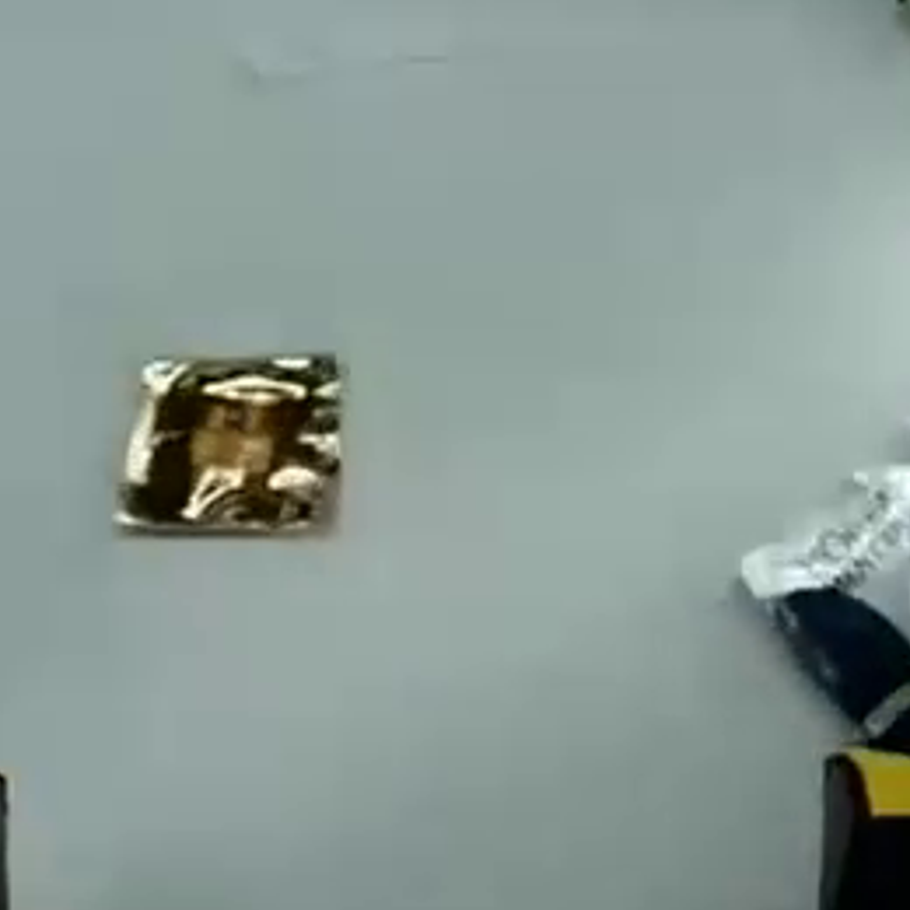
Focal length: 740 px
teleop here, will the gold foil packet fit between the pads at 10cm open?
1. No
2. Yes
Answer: 2.
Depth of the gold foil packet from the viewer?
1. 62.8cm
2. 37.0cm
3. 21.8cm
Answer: 3.
